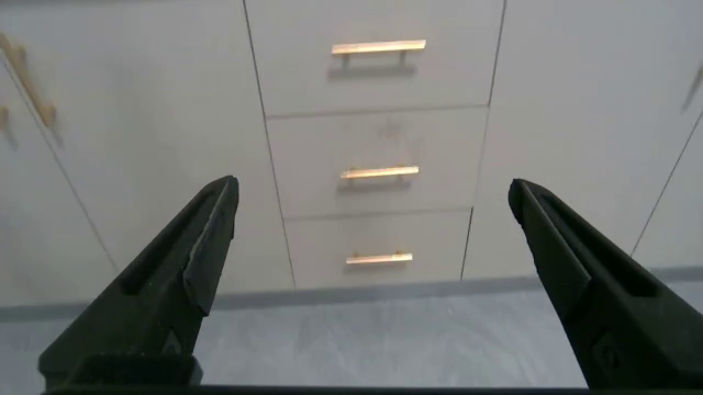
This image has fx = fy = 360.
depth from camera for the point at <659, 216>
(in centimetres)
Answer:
I'd say 77.4 centimetres.
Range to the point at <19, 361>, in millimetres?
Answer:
I'd say 850 millimetres.
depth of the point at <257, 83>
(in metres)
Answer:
That's 0.592 metres.
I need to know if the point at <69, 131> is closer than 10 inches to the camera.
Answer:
no
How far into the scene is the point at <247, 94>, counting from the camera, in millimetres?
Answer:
I'd estimate 602 millimetres.
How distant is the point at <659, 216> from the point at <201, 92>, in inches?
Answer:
Roughly 37.9 inches in a straight line.
